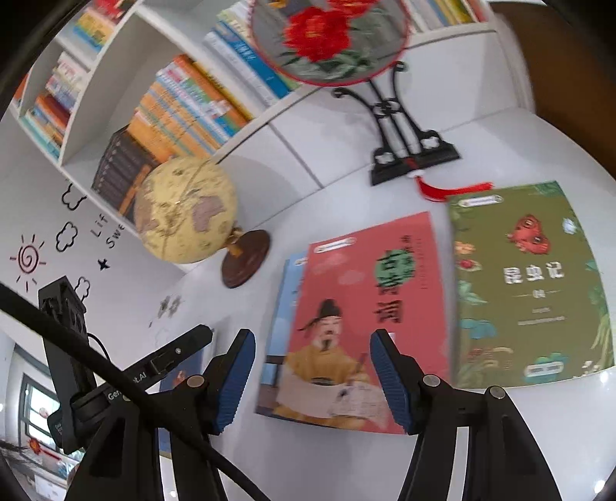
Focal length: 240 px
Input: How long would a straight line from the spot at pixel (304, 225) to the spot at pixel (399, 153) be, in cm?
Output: 21.7cm
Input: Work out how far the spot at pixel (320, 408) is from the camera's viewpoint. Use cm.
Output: 19.3cm
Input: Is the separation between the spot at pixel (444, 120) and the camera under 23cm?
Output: no
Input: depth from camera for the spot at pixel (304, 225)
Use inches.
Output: 16.3in
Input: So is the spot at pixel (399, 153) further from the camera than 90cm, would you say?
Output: no
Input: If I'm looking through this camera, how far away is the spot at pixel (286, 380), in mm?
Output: 233mm
